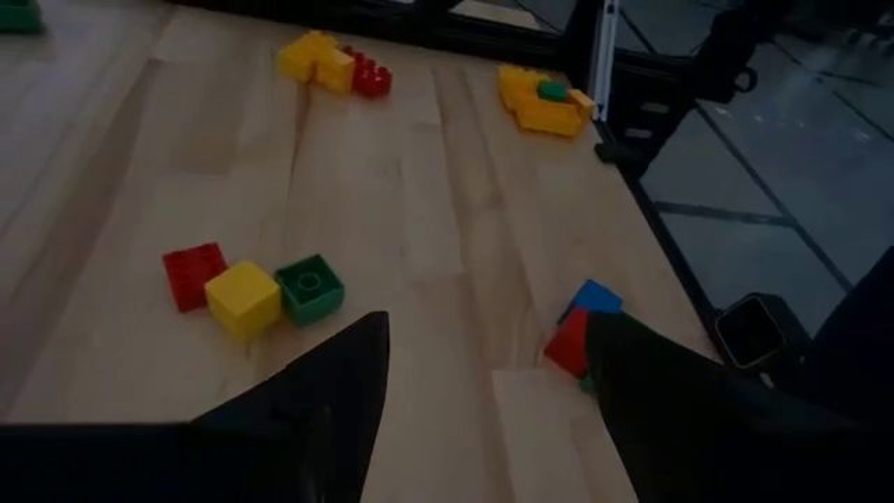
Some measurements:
In reality, the yellow cube at x=243, y=292 is 4.0 centimetres wide.
Edge to edge, the green block at x=312, y=285 spans 3.6 centimetres.
The range from the camera to the yellow cube at x=243, y=292 is 25.6 centimetres.
The camera sees the red block at x=193, y=264 at a depth of 27.2 centimetres.
